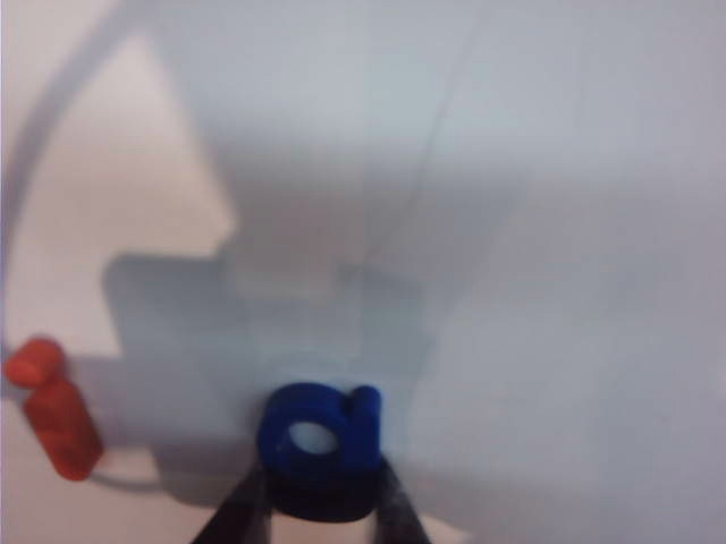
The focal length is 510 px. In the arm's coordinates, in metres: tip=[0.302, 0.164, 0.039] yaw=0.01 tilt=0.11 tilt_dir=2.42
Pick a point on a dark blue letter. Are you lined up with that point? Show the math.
Dark blue letter: at (320, 448)
Spot straight below the gripper: (321, 470)
Error right in the image ≈ -0.001 m
Error up in the image ≈ 0.002 m
Image right, in the arm's axes = (cos(yaw), sin(yaw)) = (cos(0.01), sin(0.01)) = (1.000, 0.010)
Image up, in the arm's axes = (-sin(yaw), cos(yaw)) = (-0.010, 1.000)
Move = error right · image right + error up · image up = -0.001 · (1.000, 0.010) + 0.002 · (-0.010, 1.000) = (-0.001, 0.002) m
New position = tip + move = (0.302, 0.164) + (-0.001, 0.002) = (0.301, 0.166) m
Distance to move = √((-0.001)² + 0.002²) = 0.002 m
Lined up (within 0.02 m)? 0.002 < 0.02, so yes
